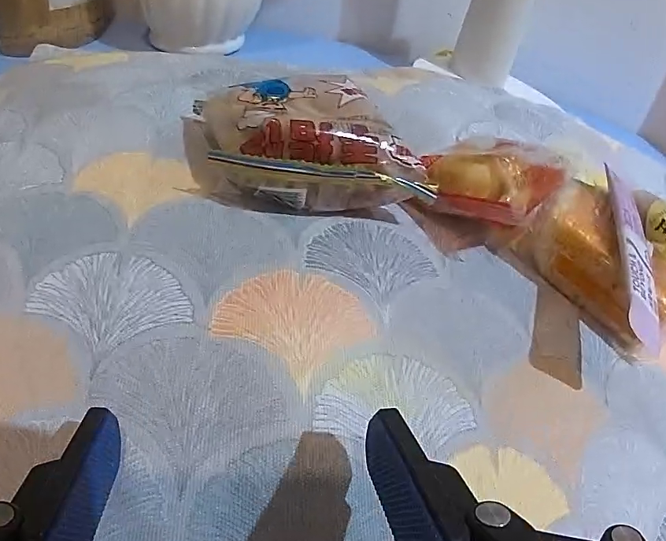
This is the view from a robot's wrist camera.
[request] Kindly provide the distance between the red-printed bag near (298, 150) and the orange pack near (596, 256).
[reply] Approx. 5.4 inches
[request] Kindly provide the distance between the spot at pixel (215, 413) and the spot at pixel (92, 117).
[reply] Approx. 6.7 inches
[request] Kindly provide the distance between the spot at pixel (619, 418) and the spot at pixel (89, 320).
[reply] Approx. 8.1 inches
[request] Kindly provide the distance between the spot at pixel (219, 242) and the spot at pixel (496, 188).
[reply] Approx. 4.7 inches
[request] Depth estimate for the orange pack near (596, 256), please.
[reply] Approx. 7.6 inches
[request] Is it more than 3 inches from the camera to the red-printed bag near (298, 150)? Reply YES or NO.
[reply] YES
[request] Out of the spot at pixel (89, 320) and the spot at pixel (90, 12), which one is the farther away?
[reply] The spot at pixel (90, 12)
